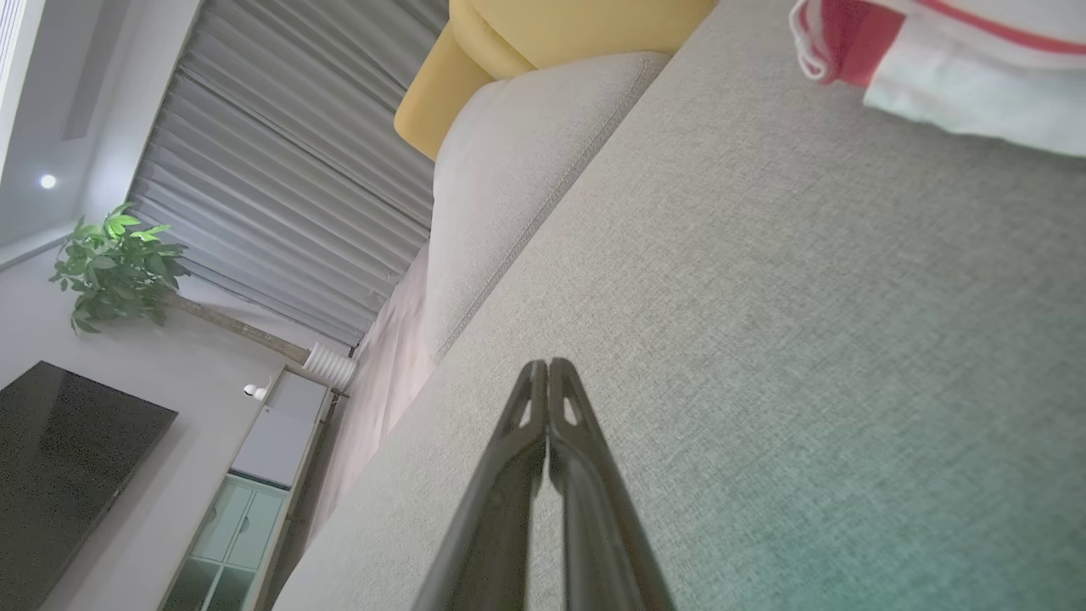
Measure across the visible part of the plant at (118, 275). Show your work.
True size ~ 70.6 cm
Edge pixels: (110, 213), (124, 319)
Size in the image = sqrt((124 - 110)**2 + (319 - 213)**2) = 107 px
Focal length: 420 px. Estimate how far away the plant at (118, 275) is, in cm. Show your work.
Depth = focal length * true size / size in the image = 420 * 70.6 / 107 = 277.1 cm
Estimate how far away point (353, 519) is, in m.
0.406
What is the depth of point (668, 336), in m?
0.182
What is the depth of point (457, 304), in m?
0.626
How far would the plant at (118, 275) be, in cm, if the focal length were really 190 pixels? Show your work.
Depth = focal length * true size / size in the image = 190 * 70.6 / 107 = 125.4 cm
